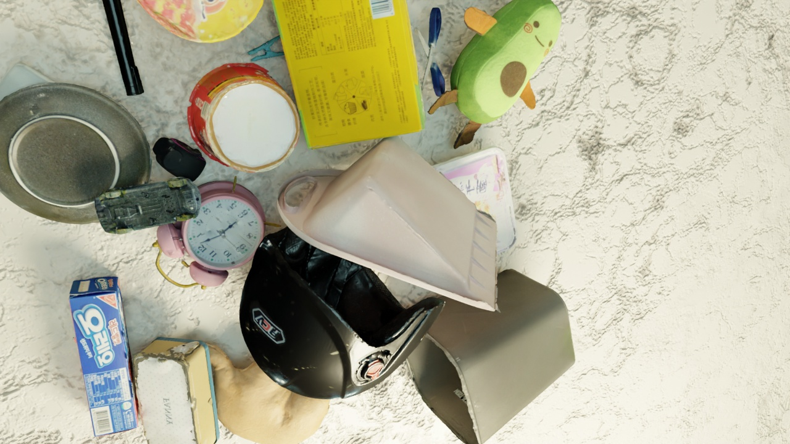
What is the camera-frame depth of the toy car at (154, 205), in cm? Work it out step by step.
Opposite edges: (97, 215), (200, 195)
Actual size across the view ≈ 12.7 cm
Apparent size = √((200 - 97)² + (215 - 195)²) = 105 px
Focal length ≈ 570 px
Distance = focal length · actual size / apparent size = 570 · 12.7 / 105 = 68.9 cm
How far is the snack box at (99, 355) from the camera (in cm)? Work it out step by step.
Opposite edges: (91, 278), (115, 433)
Actual size across the view ≈ 20.6 cm
Apparent size = √((115 - 91)² + (433 - 278)²) = 157 px
Distance = focal length · actual size / apparent size = 570 · 20.6 / 157 = 74.8 cm
